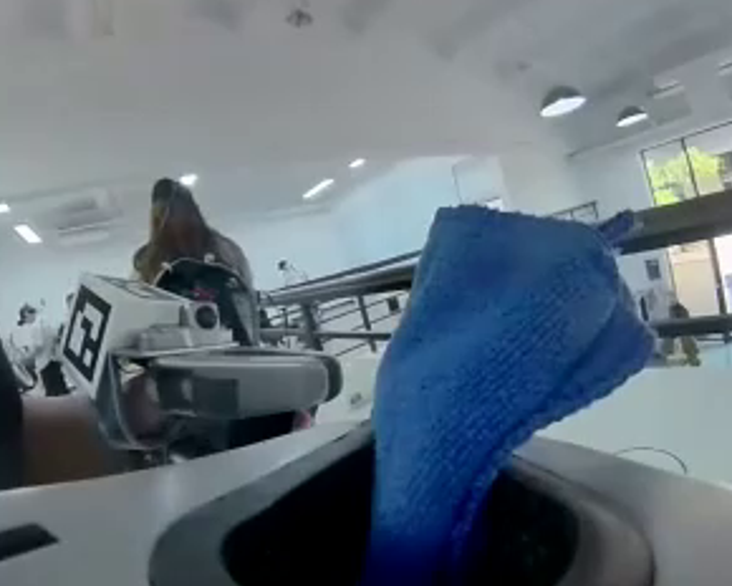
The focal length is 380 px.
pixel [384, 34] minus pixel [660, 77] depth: -0.61 m.
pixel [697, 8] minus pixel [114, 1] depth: 0.92 m.
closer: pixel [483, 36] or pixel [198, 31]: Pixel [198, 31].
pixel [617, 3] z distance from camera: 3.43 m.
